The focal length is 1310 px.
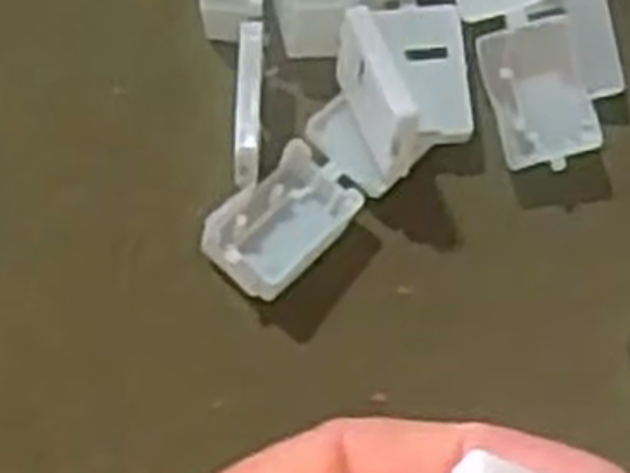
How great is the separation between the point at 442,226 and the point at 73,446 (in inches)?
3.14

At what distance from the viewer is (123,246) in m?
0.244

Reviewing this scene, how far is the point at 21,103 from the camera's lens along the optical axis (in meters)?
0.252

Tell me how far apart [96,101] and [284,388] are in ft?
0.218

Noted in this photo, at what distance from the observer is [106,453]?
9.23 inches

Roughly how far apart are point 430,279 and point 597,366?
0.114ft

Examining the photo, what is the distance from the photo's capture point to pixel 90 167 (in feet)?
0.815

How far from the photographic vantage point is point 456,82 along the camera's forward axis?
0.247 meters

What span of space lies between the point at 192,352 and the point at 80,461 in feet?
0.092

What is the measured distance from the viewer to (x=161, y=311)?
0.791 ft

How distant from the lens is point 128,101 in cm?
25.2

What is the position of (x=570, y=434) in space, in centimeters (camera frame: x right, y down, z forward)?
(4.7, 3.6, 24.2)

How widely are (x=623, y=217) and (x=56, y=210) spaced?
108mm

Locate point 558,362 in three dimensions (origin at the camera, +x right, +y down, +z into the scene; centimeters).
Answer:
(4.5, 2.3, 24.6)

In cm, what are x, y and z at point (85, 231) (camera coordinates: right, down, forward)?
(-4.3, -0.1, 24.5)

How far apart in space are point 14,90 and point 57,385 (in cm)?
5.9

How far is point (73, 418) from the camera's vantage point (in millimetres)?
236

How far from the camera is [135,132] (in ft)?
0.822
